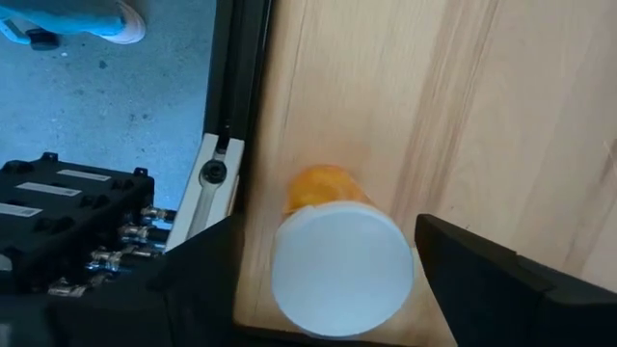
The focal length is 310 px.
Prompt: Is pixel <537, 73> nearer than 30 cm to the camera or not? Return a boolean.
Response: true

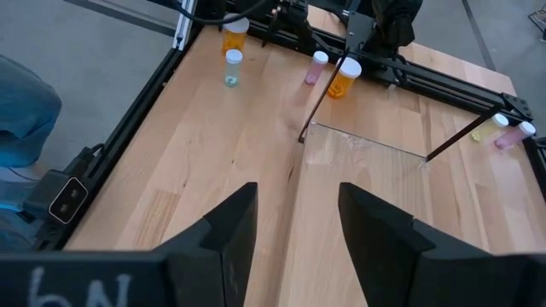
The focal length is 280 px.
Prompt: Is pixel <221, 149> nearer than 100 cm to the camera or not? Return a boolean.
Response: true

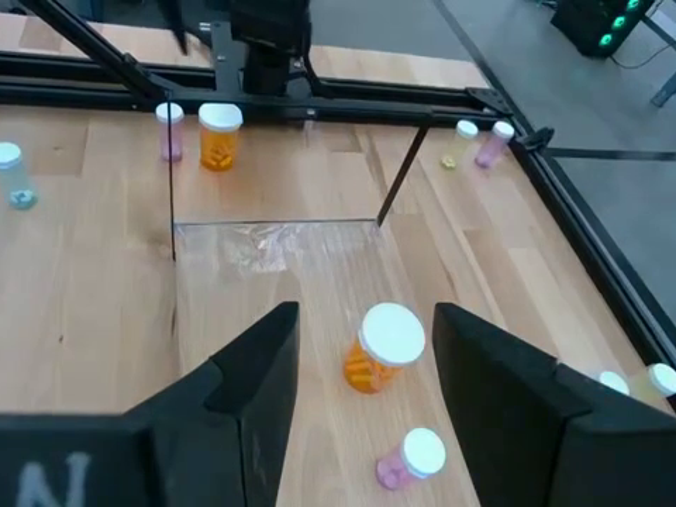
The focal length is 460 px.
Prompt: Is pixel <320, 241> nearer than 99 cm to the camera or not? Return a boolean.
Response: true

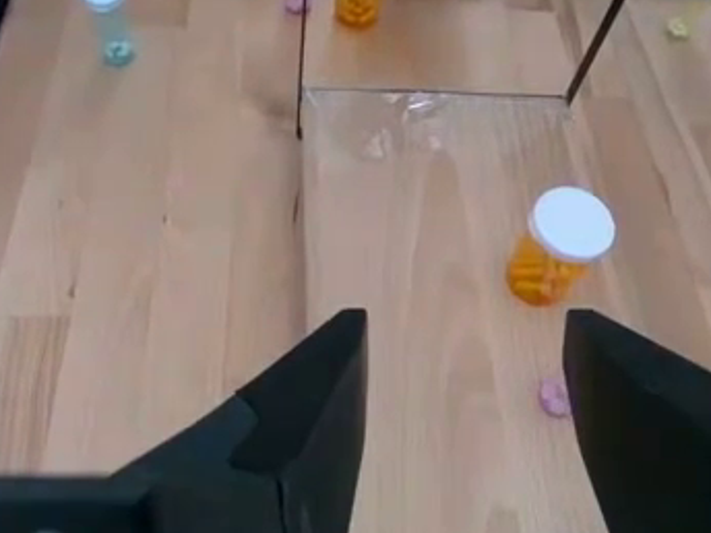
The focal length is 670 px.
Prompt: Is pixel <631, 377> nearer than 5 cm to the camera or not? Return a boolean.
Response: false

